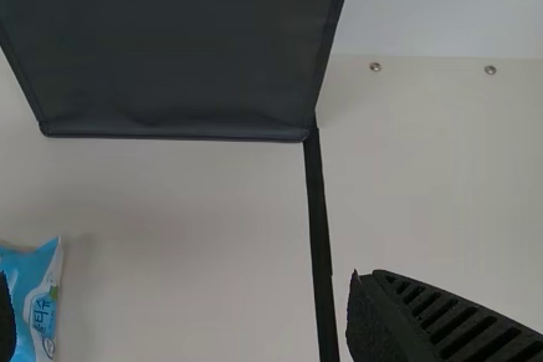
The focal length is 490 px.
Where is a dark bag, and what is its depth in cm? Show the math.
Pixel: (124, 46)
Edge pixels: (3, 48), (329, 48)
Apparent size = 329 − 3 = 326 px
True size ≈ 29.3 cm
Distance from the camera = focal length × true size / apparent size = 490 × 29.3 / 326 = 44.0 cm
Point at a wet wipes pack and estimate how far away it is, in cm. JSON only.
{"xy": [31, 270], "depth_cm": 43.7}
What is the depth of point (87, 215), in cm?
49.6
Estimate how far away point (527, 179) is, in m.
0.532
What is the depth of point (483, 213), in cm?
51.2
